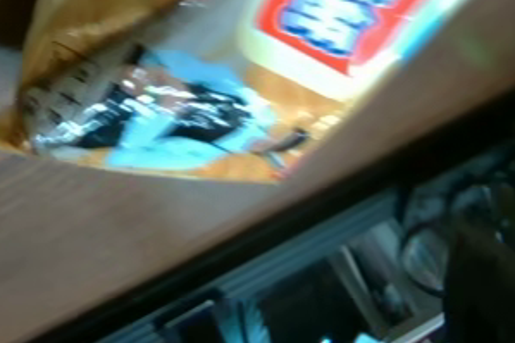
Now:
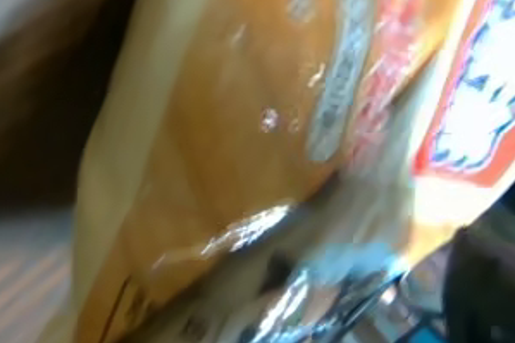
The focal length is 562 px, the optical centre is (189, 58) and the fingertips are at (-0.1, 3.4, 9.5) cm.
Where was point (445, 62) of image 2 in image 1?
out of view
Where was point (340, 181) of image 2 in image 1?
[180, 5]
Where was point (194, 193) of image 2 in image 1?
out of view
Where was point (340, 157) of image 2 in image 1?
out of view
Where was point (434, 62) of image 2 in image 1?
out of view
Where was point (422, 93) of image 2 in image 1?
out of view
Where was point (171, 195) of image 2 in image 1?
out of view
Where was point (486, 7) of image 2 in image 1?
out of view
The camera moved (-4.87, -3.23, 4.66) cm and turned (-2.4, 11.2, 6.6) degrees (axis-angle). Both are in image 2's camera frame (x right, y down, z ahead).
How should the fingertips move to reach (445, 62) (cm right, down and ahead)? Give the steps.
Same point in image 1: out of view, so can't triangulate
Estimated depth ≈ 9.2 cm
Right of the camera = (x − centre x) × depth / focal length = (445 − 189) × 9.2 / 562 = 4.2 cm
Down from the camera = (y − centre y) × depth / focal length = (62 − 58) × 9.2 / 562 = 0.1 cm
From the fingertips = (right, down, depth) − fingertips = (4.2, 0.1, 9.2) − (-0.1, 3.4, 9.5) = (4.3, -3.3, -0.3) cm
Between the fingers? no
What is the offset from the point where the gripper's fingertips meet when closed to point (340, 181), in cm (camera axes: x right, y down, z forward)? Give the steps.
Same point in image 1: (180, 5)
Lens distortion: small
Corrected for the turn = (180, 5) rotated by (2.4, -11.2, -6.6) degrees = (61, -13)
Shift in x = 61 − 340 = -279 px
Pixels from centre = 61 − 189 = -128 px
Depth = (focal length × move right − pixels from centre × move ahead) / shift = (562 × (-4.87) − (-128) × 4.66) / (-279) = (-2736.94 − (-596.48)) / (-279) = -2140.46 / (-279) = 7.7 cm
Right of the camera = (x − centre x) × depth / focal length = (340 − 189) × 7.7 / 562 = 2.1 cm
Down from the camera = (y − centre y) × depth / focal length = (181 − 58) × 7.7 / 562 = 1.7 cm
From the fingertips = (right, down, depth) − fingertips = (2.1, 1.7, 7.7) − (-0.1, 3.4, 9.5) = (2.2, -1.7, -1.8) cm
Between the fingers? no
